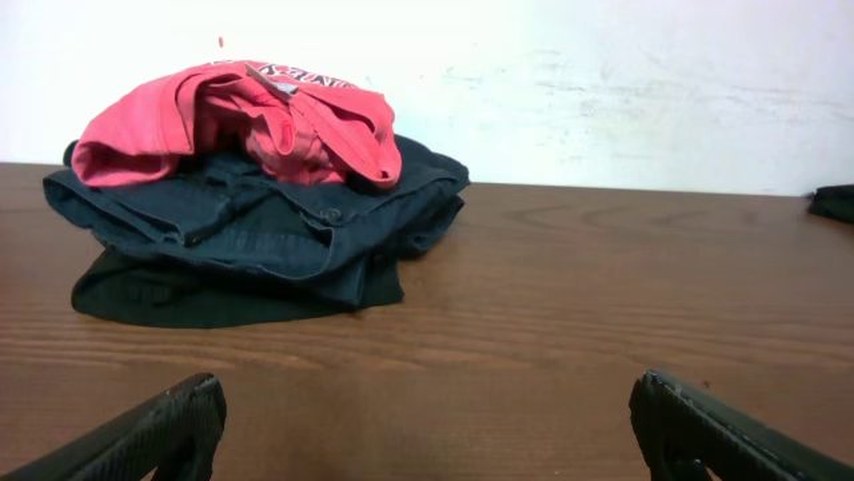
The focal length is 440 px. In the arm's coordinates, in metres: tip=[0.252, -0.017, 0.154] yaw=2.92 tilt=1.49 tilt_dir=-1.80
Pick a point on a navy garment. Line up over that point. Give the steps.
Navy garment: pixel (215, 218)
Spot straight below the gripper: below the picture
Error right in the picture ≈ -0.140 m
Error up in the picture ≈ 0.195 m
Picture right, in the arm's axes = (cos(yaw), sin(yaw)) = (cos(2.92), sin(2.92)) = (-0.976, 0.220)
Picture up, in the arm's axes = (-sin(yaw), cos(yaw)) = (-0.220, -0.976)
Move = error right × picture right + error up × picture up = -0.140 × (-0.976, 0.220) + 0.195 × (-0.220, -0.976) = (0.094, -0.221) m
Target = tip + move = (0.252, -0.017) + (0.094, -0.221) = (0.346, -0.238) m
Distance to move = √(0.094² + (-0.221)²) = 0.240 m
Lined up before moving (within 0.02 m)? 0.240 ≥ 0.02, so no
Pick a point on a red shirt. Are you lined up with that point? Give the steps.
Red shirt: pixel (307, 122)
Spot straight below the gripper: below the picture
Error right in the picture ≈ -0.087 m
Error up in the picture ≈ 0.243 m
Picture right, in the arm's axes = (cos(yaw), sin(yaw)) = (cos(2.92), sin(2.92)) = (-0.976, 0.220)
Picture up, in the arm's axes = (-sin(yaw), cos(yaw)) = (-0.220, -0.976)
Move = error right × picture right + error up × picture up = -0.087 × (-0.976, 0.220) + 0.243 × (-0.220, -0.976) = (0.031, -0.256) m
Target = tip + move = (0.252, -0.017) + (0.031, -0.256) = (0.283, -0.273) m
Distance to move = √(0.031² + (-0.256)²) = 0.258 m
Lined up (within 0.02 m)? 0.258 ≥ 0.02, so no
